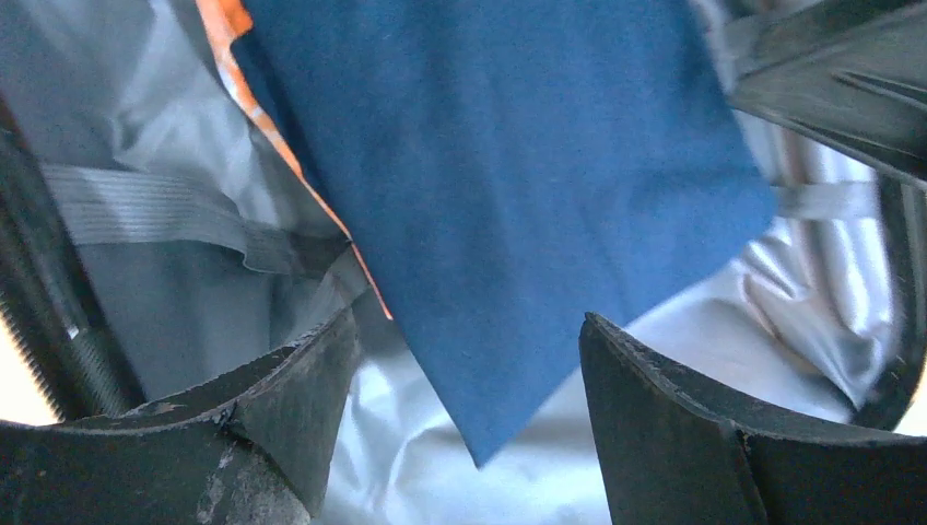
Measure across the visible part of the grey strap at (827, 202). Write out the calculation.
Physical span ≈ 2.2 cm
Endpoints: (827, 184), (828, 219)
Span in the image = √((828 − 827)² + (219 − 184)²) = 35 px
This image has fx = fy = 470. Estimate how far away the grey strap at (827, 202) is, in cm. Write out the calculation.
Distance = focal length × physical span / span in the image = 470 × 2.2 / 35 = 29.5 cm
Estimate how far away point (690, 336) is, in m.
0.33
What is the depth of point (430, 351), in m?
0.20
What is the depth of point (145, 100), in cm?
18.9
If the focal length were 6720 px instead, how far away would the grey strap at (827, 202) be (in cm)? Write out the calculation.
Distance = focal length × physical span / span in the image = 6720 × 2.2 / 35 = 422.4 cm
